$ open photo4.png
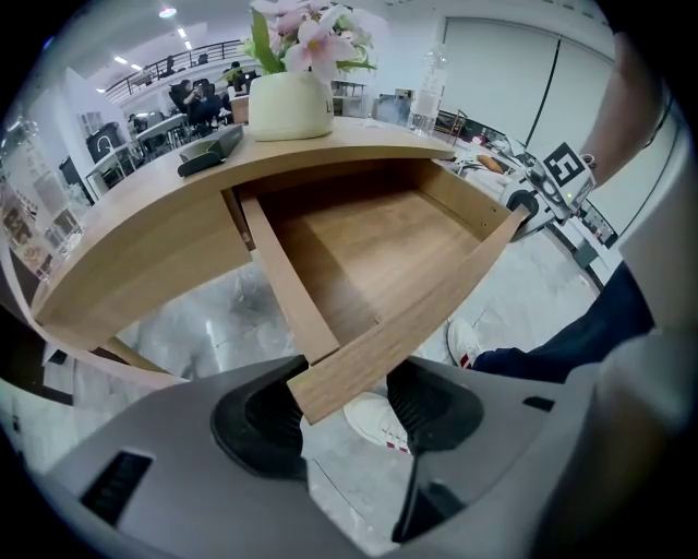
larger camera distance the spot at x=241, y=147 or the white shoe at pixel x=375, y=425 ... the white shoe at pixel x=375, y=425
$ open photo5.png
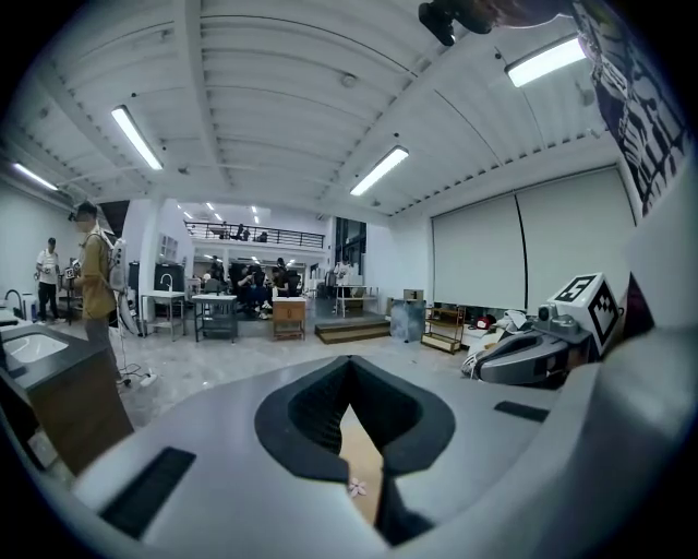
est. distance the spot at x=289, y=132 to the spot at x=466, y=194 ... 293.7 cm
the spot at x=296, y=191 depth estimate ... 303.6 cm
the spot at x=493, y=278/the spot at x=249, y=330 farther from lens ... the spot at x=249, y=330
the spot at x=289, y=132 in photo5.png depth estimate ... 157.0 cm
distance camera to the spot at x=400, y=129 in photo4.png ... 30.9 cm
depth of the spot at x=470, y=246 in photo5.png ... 253.7 cm
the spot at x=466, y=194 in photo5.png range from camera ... 235.0 cm
